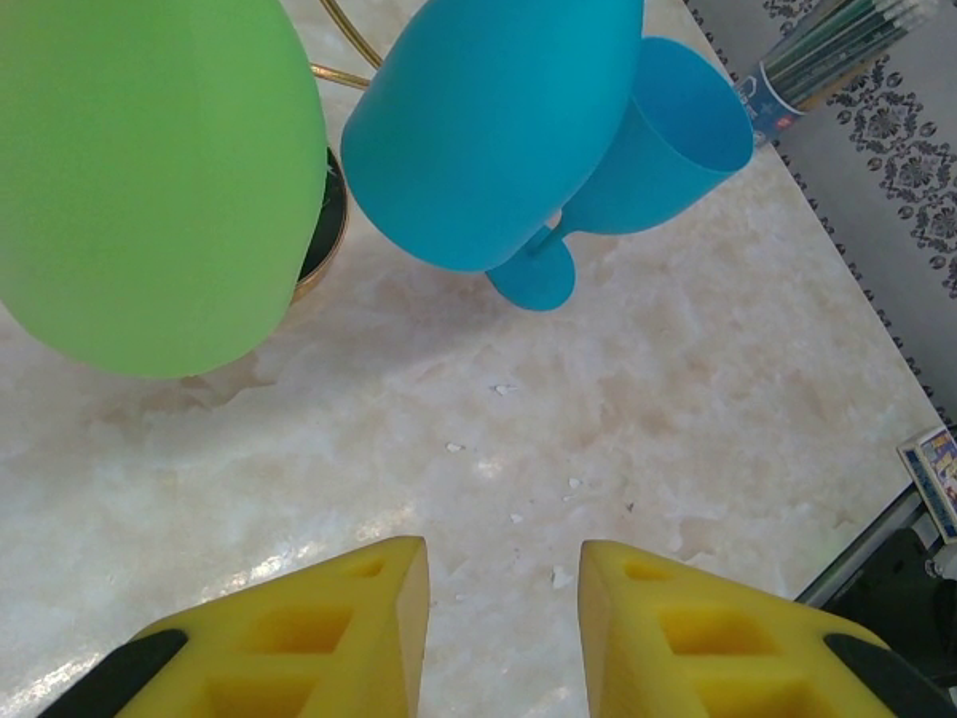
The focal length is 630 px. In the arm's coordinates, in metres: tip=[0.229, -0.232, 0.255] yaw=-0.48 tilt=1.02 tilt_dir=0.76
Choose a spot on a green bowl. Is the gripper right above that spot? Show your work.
Green bowl: pixel (144, 161)
Going straight down, the gripper lands at: (255, 630)
Gap right in the image: about -0.066 m
Gap up in the image: about 0.070 m
Image right, in the arm's axes = (cos(yaw), sin(yaw)) = (cos(-0.48), sin(-0.48)) = (0.887, -0.462)
Image up, in the arm's axes = (-sin(yaw), cos(yaw)) = (0.462, 0.887)
Move = gap right * image right + gap up * image up = -0.066 * (0.887, -0.462) + 0.070 * (0.462, 0.887) = (-0.026, 0.093) m
New position = tip + move = (0.229, -0.232) + (-0.026, 0.093) = (0.203, -0.139) m
Length of the move = sqrt((-0.026)^2 + 0.093^2) = 0.097 m
Lined up (within 0.02 m)? 0.097 >= 0.02, so no
